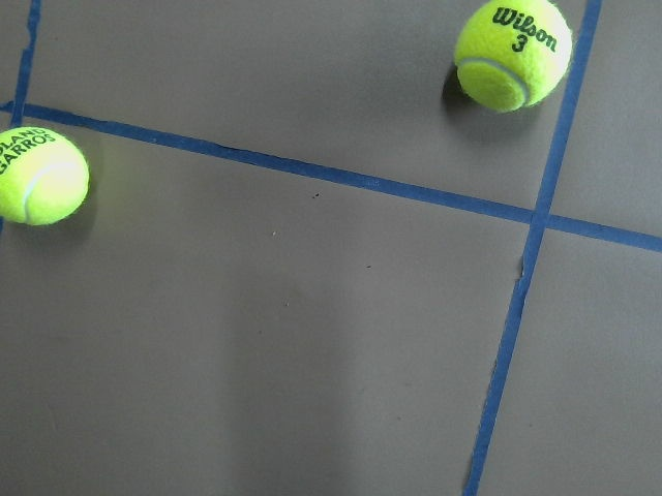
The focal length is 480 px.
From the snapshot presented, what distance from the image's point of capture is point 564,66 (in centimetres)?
28.3

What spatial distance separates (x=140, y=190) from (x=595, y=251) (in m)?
0.335

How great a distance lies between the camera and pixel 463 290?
0.345m

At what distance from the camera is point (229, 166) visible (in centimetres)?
35.6

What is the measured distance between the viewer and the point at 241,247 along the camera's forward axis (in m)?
0.358

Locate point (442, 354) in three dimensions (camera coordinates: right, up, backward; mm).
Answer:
(80, -79, -349)

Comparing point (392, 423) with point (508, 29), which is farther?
point (392, 423)

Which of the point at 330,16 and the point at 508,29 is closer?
the point at 508,29

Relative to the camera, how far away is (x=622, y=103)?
32.8cm

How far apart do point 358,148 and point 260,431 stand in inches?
8.89

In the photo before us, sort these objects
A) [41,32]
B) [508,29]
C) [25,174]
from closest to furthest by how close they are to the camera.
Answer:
[508,29]
[25,174]
[41,32]

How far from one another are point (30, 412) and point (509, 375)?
374 millimetres

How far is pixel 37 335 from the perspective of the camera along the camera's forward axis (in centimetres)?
37.7

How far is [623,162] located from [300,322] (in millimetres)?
254

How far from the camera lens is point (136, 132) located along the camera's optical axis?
1.184 ft

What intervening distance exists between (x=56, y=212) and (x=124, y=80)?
11.2 centimetres

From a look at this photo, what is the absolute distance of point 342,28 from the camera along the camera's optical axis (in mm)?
343

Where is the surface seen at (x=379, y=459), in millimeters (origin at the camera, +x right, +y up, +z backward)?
(35, -159, -357)

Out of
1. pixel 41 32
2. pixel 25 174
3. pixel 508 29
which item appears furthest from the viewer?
pixel 41 32

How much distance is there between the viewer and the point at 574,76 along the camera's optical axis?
0.329 meters

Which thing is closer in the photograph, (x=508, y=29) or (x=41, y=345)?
(x=508, y=29)

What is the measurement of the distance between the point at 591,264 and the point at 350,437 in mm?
215

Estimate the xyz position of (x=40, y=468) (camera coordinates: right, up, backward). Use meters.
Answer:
(-0.235, -0.180, -0.384)
